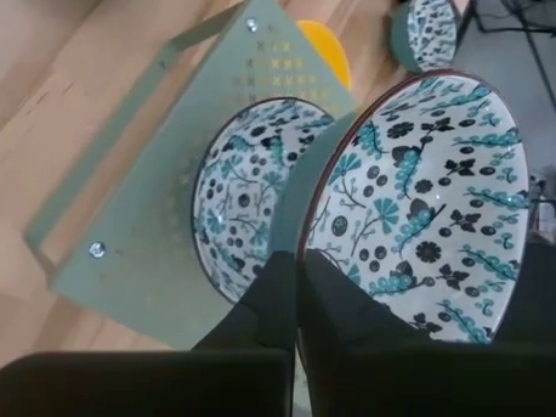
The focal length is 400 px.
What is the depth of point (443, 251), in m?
0.172
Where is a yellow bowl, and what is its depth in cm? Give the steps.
Location: (329, 41)
Edge pixels: (309, 21), (350, 74)
Span in the image = √((350 - 309)² + (74 - 21)²) = 67 px
Physical span ≈ 7.7 cm
Distance from the camera = focal length × physical span / span in the image = 400 × 7.7 / 67 = 46.0 cm
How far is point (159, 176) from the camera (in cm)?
23.1
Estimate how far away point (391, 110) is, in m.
0.139
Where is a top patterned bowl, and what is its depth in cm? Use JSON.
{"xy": [424, 34], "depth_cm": 58.0}
